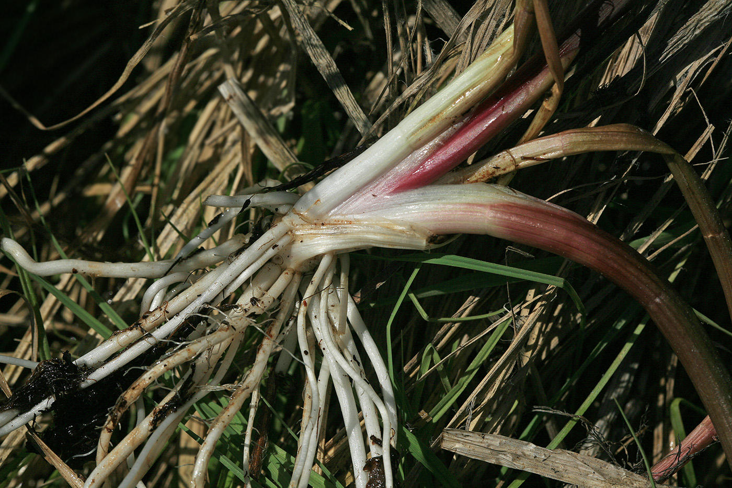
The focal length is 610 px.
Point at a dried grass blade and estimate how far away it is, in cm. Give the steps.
Location: (257, 125)
Edges: (224, 81), (288, 166)
Size in pixels = √((288 − 224)² + (166 − 81)²) = 106 px
Real size ≈ 3.4 cm
Distance = focal length × real size ÷ size in pixels = 610 × 3.4 ÷ 106 = 19.6 cm
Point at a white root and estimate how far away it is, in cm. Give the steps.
Location: (247, 378)
Edges: (193, 485), (300, 275)
Size in pixels = √((300 − 193)² + (485 − 275)²) = 236 px
Real size ≈ 5.9 cm
Distance = focal length × real size ÷ size in pixels = 610 × 5.9 ÷ 236 = 15.2 cm
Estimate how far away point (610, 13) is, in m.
0.141
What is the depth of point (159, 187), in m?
0.222
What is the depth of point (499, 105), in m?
0.148
